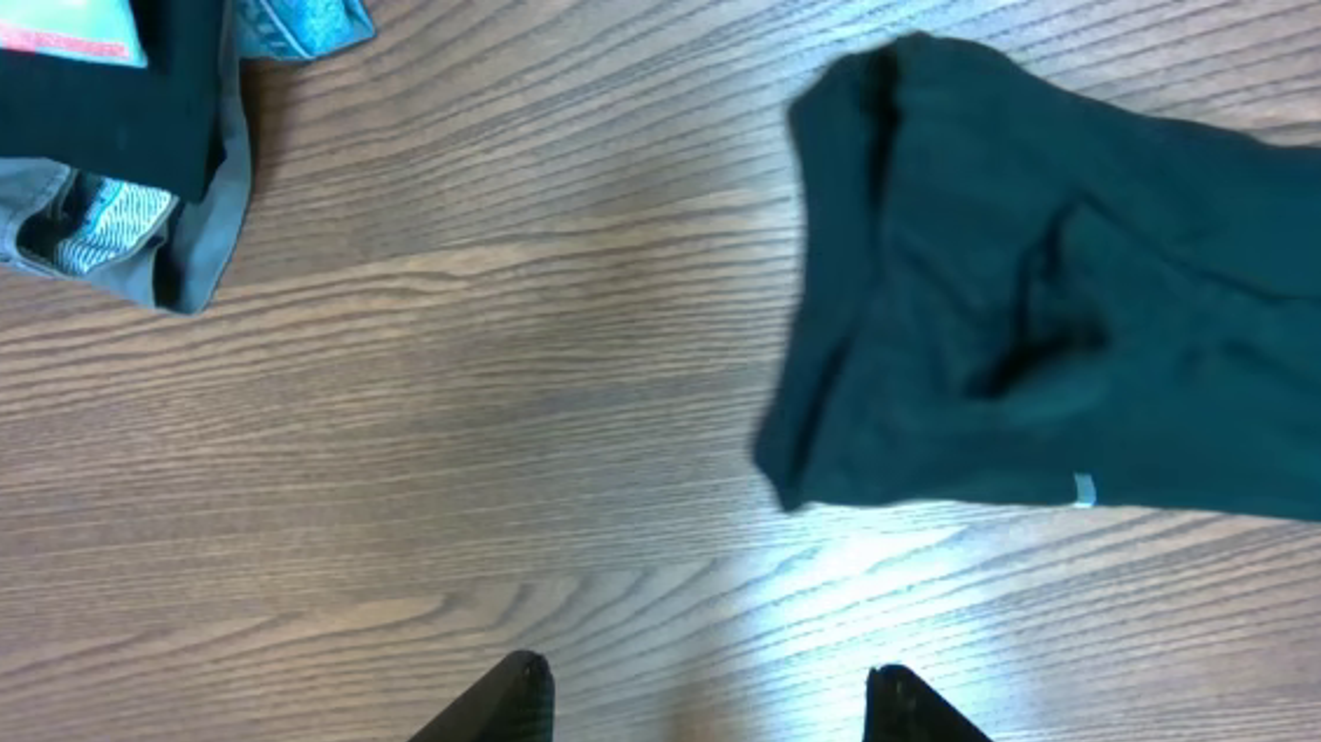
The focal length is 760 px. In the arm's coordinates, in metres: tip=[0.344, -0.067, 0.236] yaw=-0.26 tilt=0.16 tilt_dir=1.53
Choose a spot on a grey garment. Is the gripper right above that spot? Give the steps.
Grey garment: pixel (66, 223)
Where the gripper would land: (731, 332)
Gap right in the picture ≈ -0.237 m
Gap up in the picture ≈ 0.046 m
Picture right, in the arm's axes = (cos(yaw), sin(yaw)) = (cos(-0.26), sin(-0.26)) = (0.966, -0.257)
Picture up, in the arm's axes = (-sin(yaw), cos(yaw)) = (0.257, 0.966)
Move = gap right · picture right + gap up · picture up = -0.237 · (0.966, -0.257) + 0.046 · (0.257, 0.966) = (-0.217, 0.105) m
Goal = tip + move = (0.344, -0.067) + (-0.217, 0.105) = (0.127, 0.038) m
Distance to move = √((-0.217)² + 0.105²) = 0.241 m
Lined up (within 0.02 m)? 0.241 ≥ 0.02, so no
